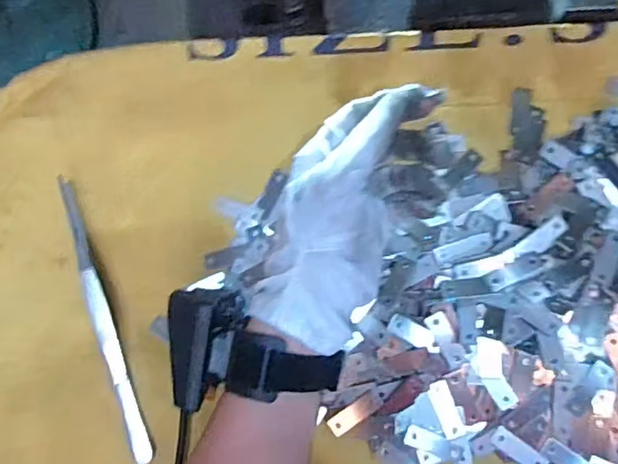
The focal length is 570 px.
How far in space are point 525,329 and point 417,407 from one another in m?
0.08

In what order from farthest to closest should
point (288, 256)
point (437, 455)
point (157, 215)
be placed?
point (157, 215), point (437, 455), point (288, 256)

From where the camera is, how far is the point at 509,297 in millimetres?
355

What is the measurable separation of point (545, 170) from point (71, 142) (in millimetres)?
313

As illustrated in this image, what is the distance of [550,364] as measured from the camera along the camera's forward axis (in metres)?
0.35

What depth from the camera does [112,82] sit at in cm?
38.9

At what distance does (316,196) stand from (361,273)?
1.98 inches

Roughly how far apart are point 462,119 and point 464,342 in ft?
0.48

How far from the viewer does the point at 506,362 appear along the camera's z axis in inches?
13.78

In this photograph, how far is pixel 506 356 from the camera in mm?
350

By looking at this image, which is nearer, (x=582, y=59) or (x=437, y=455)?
(x=437, y=455)

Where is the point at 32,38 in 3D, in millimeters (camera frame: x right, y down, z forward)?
(-557, -389, 1122)

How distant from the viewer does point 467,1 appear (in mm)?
390

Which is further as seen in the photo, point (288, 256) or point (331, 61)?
point (331, 61)

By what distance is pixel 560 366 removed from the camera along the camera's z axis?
348mm

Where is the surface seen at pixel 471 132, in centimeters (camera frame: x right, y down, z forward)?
(10.6, -6.5, 38.6)

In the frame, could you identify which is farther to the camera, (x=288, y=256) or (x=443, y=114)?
(x=443, y=114)

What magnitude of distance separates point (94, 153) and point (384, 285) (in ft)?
0.70

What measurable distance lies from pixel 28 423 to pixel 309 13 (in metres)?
0.33

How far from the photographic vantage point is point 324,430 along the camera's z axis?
1.168 ft

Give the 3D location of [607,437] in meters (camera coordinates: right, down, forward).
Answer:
(0.177, 0.123, 0.347)

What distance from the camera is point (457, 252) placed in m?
0.36

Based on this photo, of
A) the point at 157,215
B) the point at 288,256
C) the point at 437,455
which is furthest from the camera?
the point at 157,215
